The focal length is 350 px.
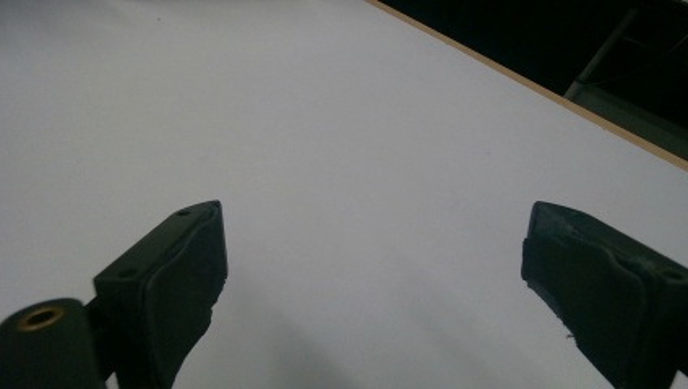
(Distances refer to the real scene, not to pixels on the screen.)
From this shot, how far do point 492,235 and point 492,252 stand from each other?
0.52 inches

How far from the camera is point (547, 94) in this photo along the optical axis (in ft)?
1.471

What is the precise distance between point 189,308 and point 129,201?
10.9 cm

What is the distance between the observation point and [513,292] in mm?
176

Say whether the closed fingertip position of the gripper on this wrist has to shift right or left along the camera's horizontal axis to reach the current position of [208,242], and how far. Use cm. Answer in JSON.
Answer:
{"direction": "left", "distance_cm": 4.1}

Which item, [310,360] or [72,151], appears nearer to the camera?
[310,360]

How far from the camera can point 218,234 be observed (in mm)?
89

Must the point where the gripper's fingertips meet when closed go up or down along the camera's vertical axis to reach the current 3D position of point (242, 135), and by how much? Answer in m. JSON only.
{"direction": "up", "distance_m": 0.042}

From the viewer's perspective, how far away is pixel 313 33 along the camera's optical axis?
0.356 m

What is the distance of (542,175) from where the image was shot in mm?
262

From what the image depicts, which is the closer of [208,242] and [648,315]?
[648,315]

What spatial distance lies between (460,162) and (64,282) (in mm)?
226

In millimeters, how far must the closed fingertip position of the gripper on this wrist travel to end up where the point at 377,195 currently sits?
91

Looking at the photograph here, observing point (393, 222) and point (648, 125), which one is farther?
point (648, 125)

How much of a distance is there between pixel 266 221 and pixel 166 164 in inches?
2.42

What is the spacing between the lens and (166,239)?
72 mm

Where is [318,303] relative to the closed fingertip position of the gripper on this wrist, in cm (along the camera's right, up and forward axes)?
(-1.9, -3.9, 3.3)

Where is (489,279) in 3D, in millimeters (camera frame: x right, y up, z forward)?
(74, -43, 178)

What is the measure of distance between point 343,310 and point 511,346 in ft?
0.252

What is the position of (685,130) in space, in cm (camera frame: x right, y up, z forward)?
(126.1, 23.6, 129.5)

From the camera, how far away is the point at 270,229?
166mm

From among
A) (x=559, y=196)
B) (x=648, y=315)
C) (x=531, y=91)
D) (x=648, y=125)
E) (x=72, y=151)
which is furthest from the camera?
(x=648, y=125)

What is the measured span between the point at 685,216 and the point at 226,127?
0.343 m

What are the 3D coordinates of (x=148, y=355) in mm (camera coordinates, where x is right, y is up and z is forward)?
(-33, -28, 60)

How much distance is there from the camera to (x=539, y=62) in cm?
141.5

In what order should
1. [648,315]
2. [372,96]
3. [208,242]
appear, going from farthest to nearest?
[372,96] → [208,242] → [648,315]

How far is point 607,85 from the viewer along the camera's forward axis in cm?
137.3
